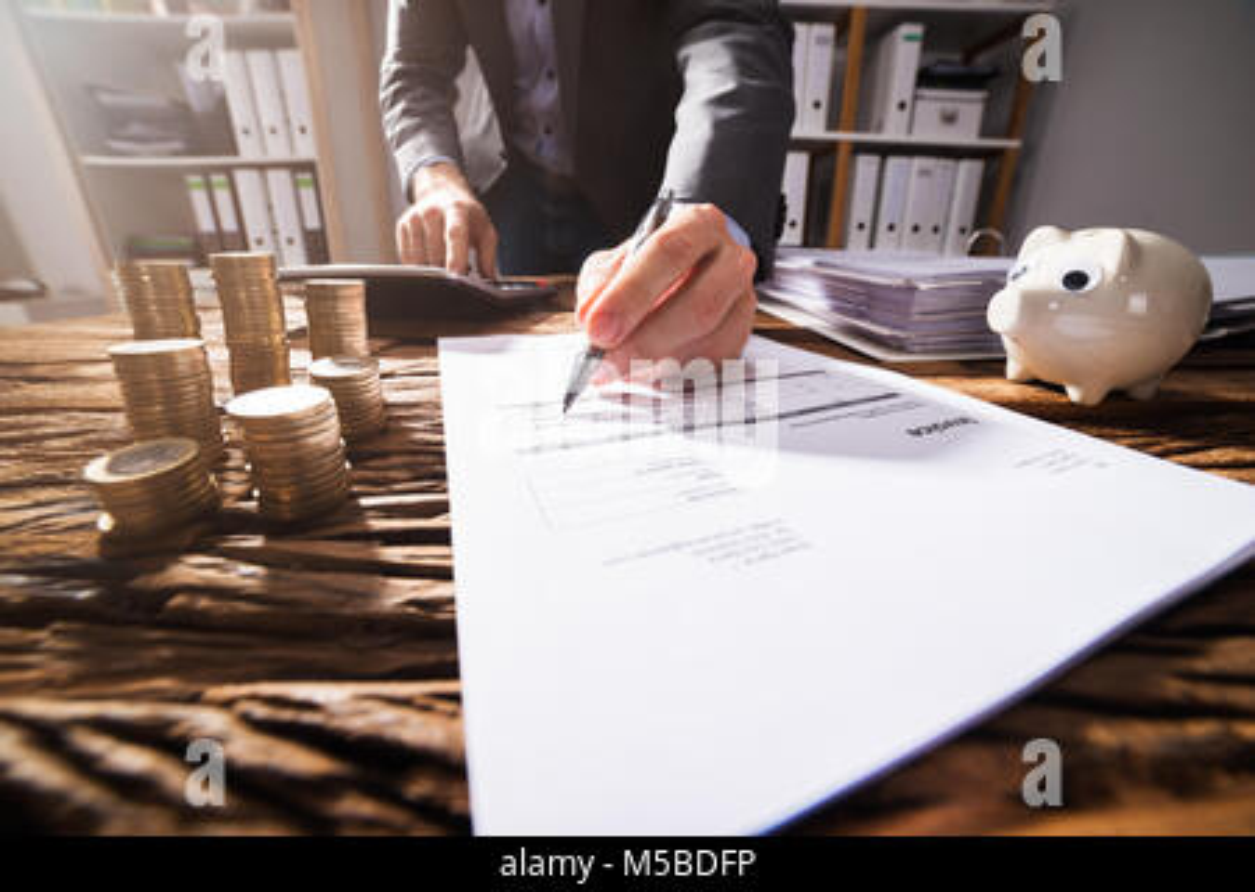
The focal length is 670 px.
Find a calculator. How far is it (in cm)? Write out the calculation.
Position in the image: (430, 291)
Edge pixels: (280, 277), (550, 299)
Size in pixels = √((550 − 280)² + (299 − 277)²) = 271 px
Real size ≈ 16.3 cm
Depth = focal length × real size ÷ size in pixels = 670 × 16.3 ÷ 271 = 40.3 cm
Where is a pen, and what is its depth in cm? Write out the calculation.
Position in the image: (631, 249)
Edge pixels: (564, 413), (667, 190)
Size in pixels = √((667 − 564)² + (413 − 190)²) = 246 px
Real size ≈ 11.4 cm
Depth = focal length × real size ÷ size in pixels = 670 × 11.4 ÷ 246 = 31.0 cm
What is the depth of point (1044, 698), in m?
0.140
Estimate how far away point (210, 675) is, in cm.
14.2
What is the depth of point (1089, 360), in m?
0.265
